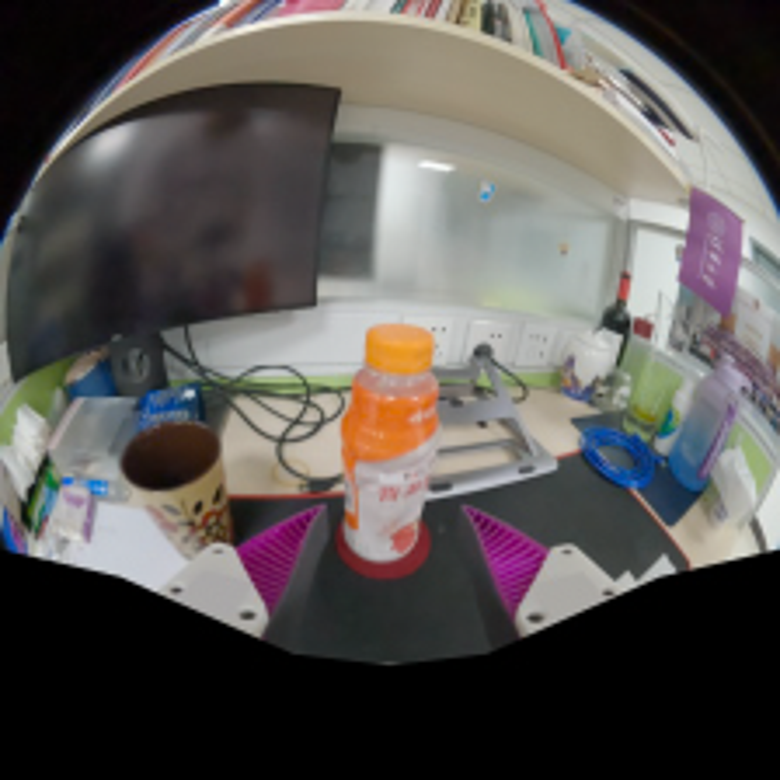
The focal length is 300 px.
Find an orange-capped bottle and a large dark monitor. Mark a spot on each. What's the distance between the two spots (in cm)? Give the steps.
Orange-capped bottle: at (391, 419), depth ≈ 16.7 cm
Large dark monitor: at (200, 203), depth ≈ 24.1 cm
Gap in the image plane ≈ 31.3 cm
Depth gap = 24.1 - 16.7 = 7.4 cm
Straight-line distance = √(gap in the image plane² + depth gap²) = √(31.3² + 7.4²) = 32.2 cm
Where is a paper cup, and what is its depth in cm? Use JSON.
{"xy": [172, 468], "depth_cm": 21.4}
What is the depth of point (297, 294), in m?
0.366
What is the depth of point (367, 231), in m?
0.412
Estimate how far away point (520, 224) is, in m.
0.444
